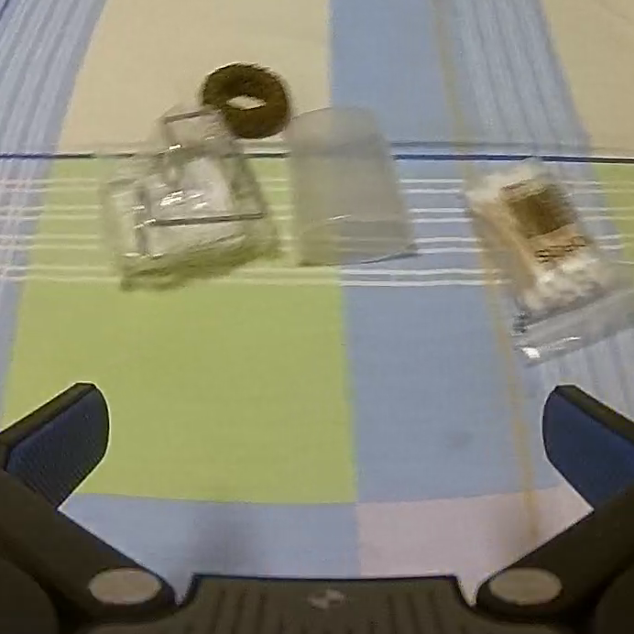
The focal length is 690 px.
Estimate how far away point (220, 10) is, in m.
0.408
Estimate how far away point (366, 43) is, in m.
0.399
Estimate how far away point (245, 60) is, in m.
0.384
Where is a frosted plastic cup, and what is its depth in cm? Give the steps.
Location: (344, 178)
Opposite edges: (292, 195), (396, 176)
Apparent size = √((396 − 292)² + (195 − 176)²) = 106 px
Real size ≈ 5.3 cm
Distance = focal length × real size ÷ apparent size = 690 × 5.3 ÷ 106 = 34.5 cm
